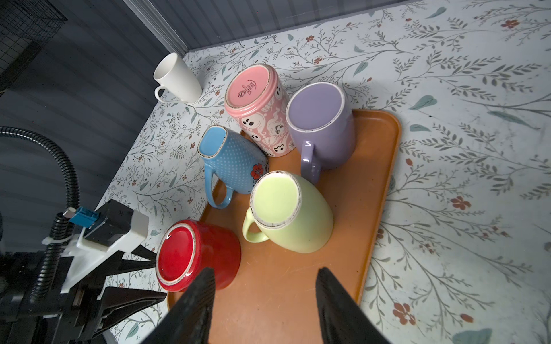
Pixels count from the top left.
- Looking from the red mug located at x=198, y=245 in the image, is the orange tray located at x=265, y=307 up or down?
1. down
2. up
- 1
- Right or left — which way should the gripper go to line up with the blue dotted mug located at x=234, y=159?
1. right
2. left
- 2
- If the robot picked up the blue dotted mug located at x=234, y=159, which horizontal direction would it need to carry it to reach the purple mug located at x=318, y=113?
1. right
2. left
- 1
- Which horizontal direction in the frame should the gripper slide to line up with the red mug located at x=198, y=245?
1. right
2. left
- 2
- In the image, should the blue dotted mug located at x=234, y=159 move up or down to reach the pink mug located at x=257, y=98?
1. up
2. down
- 1
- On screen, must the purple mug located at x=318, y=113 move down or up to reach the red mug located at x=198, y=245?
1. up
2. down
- 2
